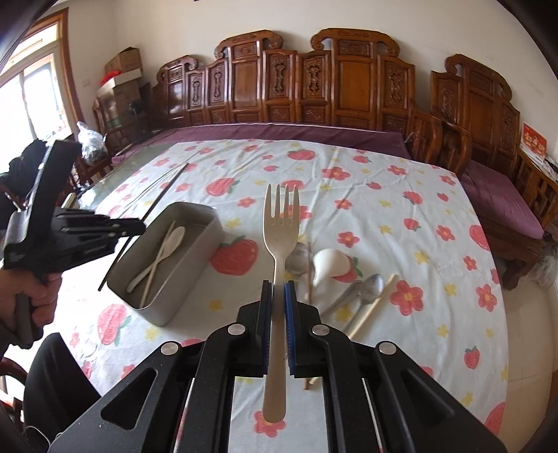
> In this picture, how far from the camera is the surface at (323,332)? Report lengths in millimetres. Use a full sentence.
The surface at (323,332) sits 74 mm from the camera.
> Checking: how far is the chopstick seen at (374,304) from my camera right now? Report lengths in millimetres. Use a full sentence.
The photo places the chopstick seen at (374,304) at a depth of 252 mm.
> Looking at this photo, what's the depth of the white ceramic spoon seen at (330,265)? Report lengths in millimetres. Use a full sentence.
The depth of the white ceramic spoon seen at (330,265) is 283 mm.
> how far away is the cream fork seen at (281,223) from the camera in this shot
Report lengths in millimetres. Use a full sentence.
Measured from the camera, the cream fork seen at (281,223) is 152 mm away.
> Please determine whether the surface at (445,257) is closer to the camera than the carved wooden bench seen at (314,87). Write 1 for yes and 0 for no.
1
